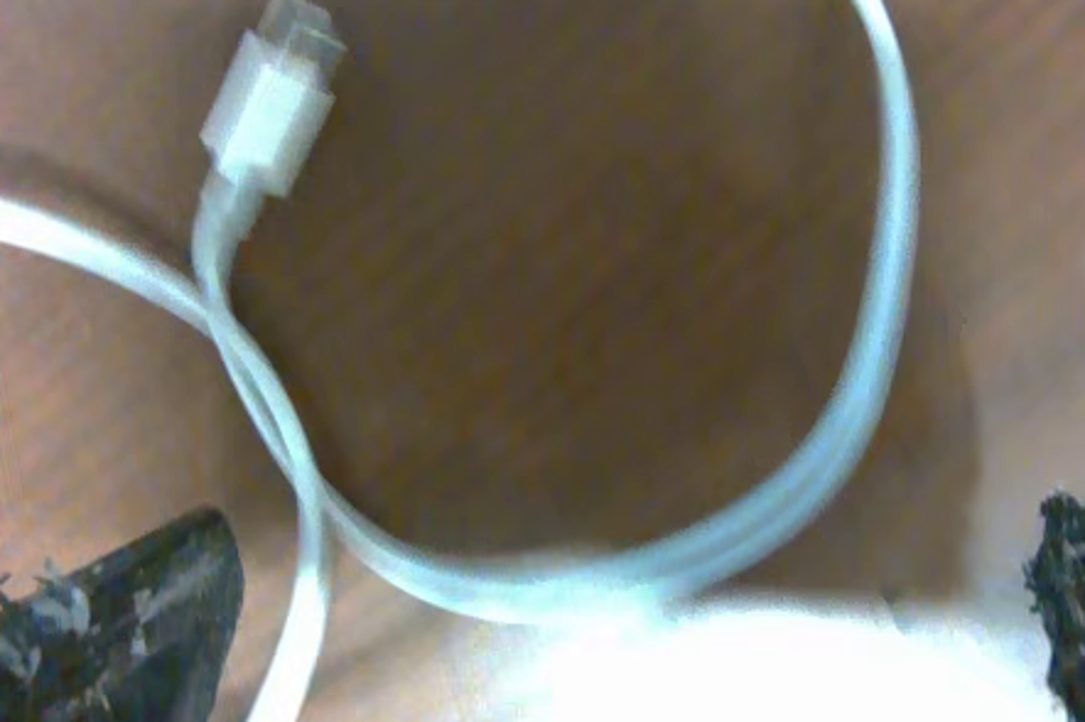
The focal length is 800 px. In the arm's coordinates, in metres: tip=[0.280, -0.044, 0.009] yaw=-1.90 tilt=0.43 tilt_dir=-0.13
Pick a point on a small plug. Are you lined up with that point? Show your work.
Small plug: pixel (268, 89)
Going straight down, the gripper lands at: (635, 549)
Offset right in the image ≈ -0.051 m
Offset up in the image ≈ 0.065 m
Image right, in the arm's axes = (cos(yaw), sin(yaw)) = (cos(-1.90), sin(-1.90)) = (-0.323, -0.946)
Image up, in the arm's axes = (-sin(yaw), cos(yaw)) = (0.946, -0.323)
Move = offset right × image right + offset up × image up = -0.051 × (-0.323, -0.946) + 0.065 × (0.946, -0.323) = (0.078, 0.027) m
New position = tip + move = (0.280, -0.044) + (0.078, 0.027) = (0.358, -0.017) m
Length of the move = √(0.078² + 0.027²) = 0.083 m
Lined up (within 0.02 m)? 0.083 ≥ 0.02, so no
